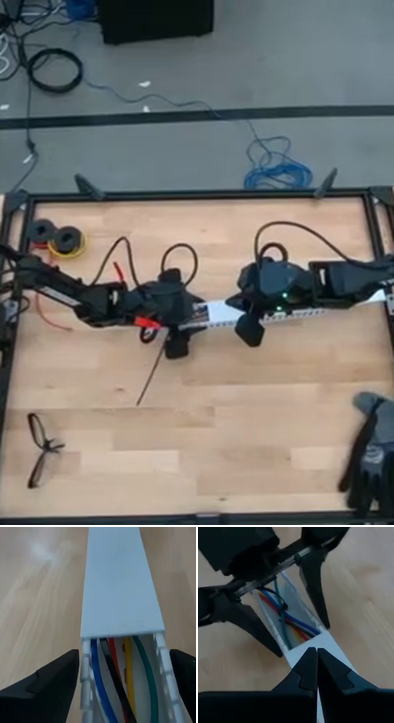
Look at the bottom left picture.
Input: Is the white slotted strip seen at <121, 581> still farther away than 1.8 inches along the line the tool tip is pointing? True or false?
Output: False.
